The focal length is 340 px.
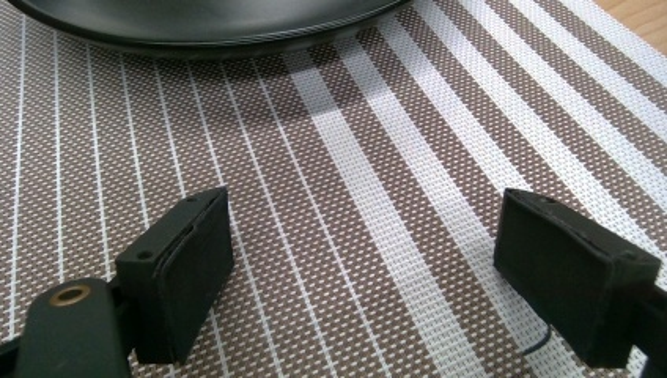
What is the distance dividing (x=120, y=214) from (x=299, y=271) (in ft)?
0.200

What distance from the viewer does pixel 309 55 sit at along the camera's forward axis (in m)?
0.144

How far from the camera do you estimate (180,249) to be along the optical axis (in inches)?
2.57

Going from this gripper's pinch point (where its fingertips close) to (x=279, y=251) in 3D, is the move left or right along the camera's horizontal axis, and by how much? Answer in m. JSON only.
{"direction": "left", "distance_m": 0.026}

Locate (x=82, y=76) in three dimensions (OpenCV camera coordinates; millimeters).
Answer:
(-102, -46, 138)

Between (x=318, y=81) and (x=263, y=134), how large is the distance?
0.033 meters

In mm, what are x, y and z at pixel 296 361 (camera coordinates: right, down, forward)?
(-9, 45, 88)

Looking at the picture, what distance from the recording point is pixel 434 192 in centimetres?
11.2

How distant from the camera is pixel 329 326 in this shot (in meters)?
0.092

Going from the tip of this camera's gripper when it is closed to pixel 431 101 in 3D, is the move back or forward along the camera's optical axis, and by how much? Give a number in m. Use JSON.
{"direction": "forward", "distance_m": 0.018}

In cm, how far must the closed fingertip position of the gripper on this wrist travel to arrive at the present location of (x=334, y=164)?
1.9

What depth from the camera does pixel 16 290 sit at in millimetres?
97

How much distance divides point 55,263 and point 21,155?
48mm

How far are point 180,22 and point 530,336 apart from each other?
6.63 inches

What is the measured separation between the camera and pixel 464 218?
0.354ft

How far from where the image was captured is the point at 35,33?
151mm

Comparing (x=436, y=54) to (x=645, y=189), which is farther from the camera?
(x=436, y=54)

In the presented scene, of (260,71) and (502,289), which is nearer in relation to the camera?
(502,289)

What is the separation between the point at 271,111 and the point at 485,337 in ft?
0.334

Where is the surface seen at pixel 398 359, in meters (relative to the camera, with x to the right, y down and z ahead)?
(0.017, 0.044, 0.088)

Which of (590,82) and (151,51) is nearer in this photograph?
(151,51)

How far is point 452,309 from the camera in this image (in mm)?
94

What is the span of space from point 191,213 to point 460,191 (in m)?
0.082

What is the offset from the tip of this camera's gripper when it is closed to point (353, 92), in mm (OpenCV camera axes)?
(-2, -45, 20)

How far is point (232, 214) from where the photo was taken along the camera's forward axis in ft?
0.356
